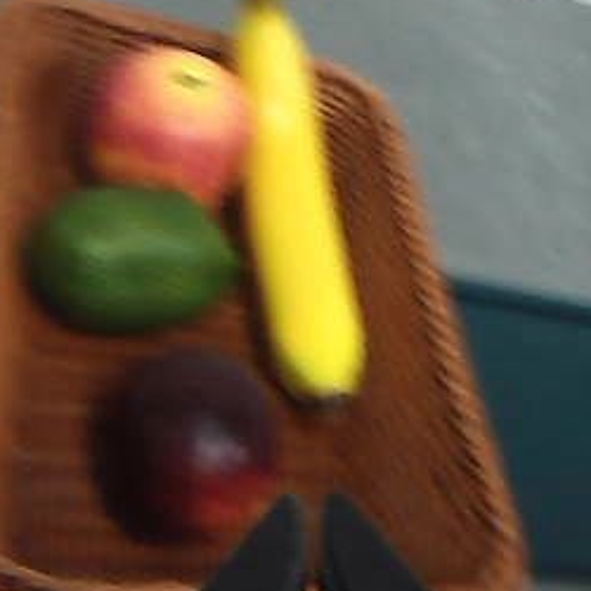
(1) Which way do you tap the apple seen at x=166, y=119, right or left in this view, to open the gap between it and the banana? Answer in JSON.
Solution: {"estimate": "left"}
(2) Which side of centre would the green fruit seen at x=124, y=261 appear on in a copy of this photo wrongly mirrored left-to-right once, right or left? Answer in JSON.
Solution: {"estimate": "right"}
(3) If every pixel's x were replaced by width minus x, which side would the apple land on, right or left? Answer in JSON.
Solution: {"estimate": "right"}
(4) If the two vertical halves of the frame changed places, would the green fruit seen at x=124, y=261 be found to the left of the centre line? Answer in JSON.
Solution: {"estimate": "no"}
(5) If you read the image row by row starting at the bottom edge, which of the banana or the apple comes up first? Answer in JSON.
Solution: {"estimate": "the banana"}
